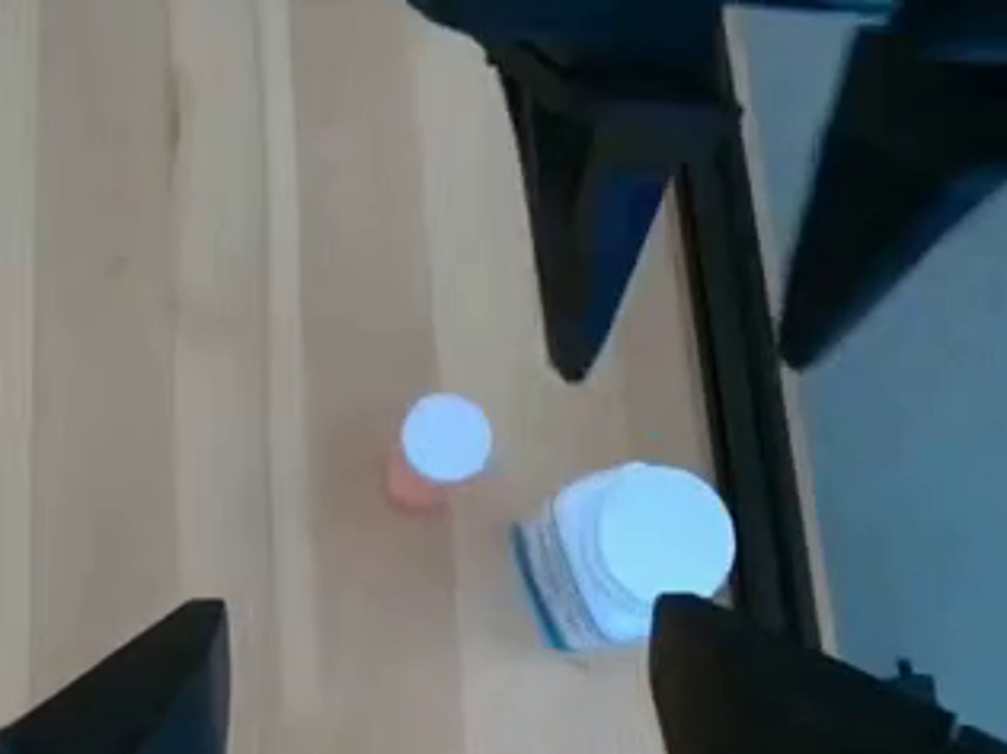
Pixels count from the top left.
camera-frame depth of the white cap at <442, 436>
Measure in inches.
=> ~12 inches
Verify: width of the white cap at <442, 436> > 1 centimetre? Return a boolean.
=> true
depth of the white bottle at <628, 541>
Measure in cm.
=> ~28 centimetres
